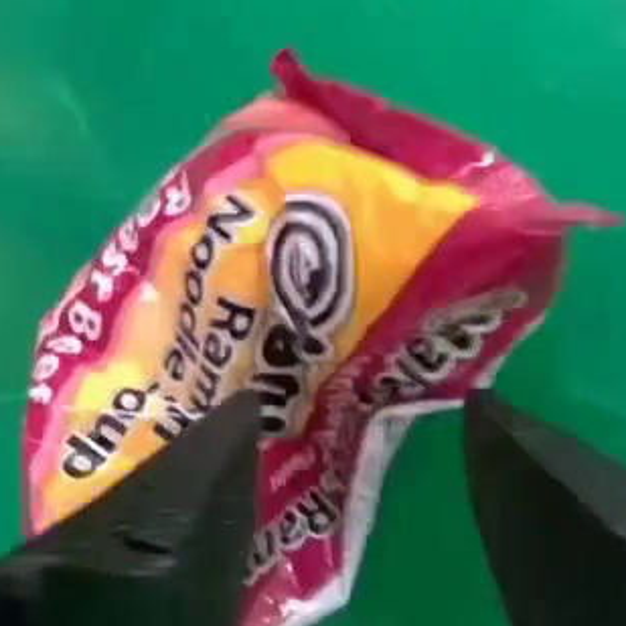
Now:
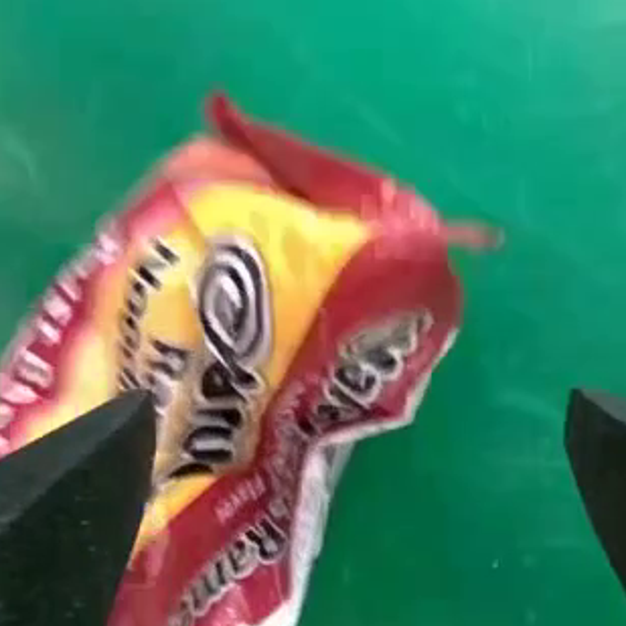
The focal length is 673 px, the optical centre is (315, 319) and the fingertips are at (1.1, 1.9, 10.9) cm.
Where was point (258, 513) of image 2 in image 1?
[308, 485]
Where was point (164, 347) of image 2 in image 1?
[230, 306]
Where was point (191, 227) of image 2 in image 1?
[269, 182]
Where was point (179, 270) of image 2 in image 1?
[253, 226]
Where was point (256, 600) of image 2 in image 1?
[305, 575]
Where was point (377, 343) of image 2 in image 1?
[460, 319]
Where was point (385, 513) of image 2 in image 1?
[444, 494]
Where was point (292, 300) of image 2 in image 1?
[379, 268]
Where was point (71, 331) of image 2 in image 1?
[126, 282]
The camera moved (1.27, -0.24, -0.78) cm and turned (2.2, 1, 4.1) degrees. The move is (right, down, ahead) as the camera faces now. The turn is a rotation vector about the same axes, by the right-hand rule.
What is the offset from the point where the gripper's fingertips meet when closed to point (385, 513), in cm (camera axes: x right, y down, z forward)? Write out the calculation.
In image 1: (444, 494)
Lens distortion: small
With the camera's turn undone = (444, 494) rotated by (-2.2, -1, -4.1) degrees = (446, 512)
Parallax in x = 446 - 385 = 61 px
Pixels from centre = 446 - 315 = 131 px
Depth = (focal length * move right - pixels from centre * move ahead) / parallax = (673 * 1.27 - 131 * (-0.78)) / 61 = (854.71 - (-102.18)) / 61 = 956.89 / 61 = 15.7 cm
Right of the camera = (x - centre x) * depth / focal length = (385 - 315) * 15.7 / 673 = 1.6 cm
Down from the camera = (y - centre y) * depth / focal length = (513 - 319) * 15.7 / 673 = 4.5 cm
Offset = (right, down, depth) - fingertips = (1.6, 4.5, 15.7) - (1.1, 1.9, 10.9) = (0.5, 2.6, 4.8) cm
Between the fingers? no
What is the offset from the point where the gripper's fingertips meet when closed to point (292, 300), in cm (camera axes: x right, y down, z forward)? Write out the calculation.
In image 1: (379, 268)
Lens distortion: small
With the camera's turn undone = (379, 268) rotated by (-2.2, -1, -4.1) degrees = (364, 290)
Parallax in x = 364 - 292 = 72 px
Pixels from centre = 364 - 315 = 49 px
Depth = (focal length * move right - pixels from centre * move ahead) / parallax = (673 * 1.27 - 49 * (-0.78)) / 72 = (854.71 - (-38.22)) / 72 = 892.93 / 72 = 12.4 cm
Right of the camera = (x - centre x) * depth / focal length = (292 - 315) * 12.4 / 673 = -0.4 cm
Down from the camera = (y - centre y) * depth / focal length = (300 - 319) * 12.4 / 673 = -0.4 cm
Offset = (right, down, depth) - fingertips = (-0.4, -0.4, 12.4) - (1.1, 1.9, 10.9) = (-1.5, -2.3, 1.5) cm
Between the fingers? no
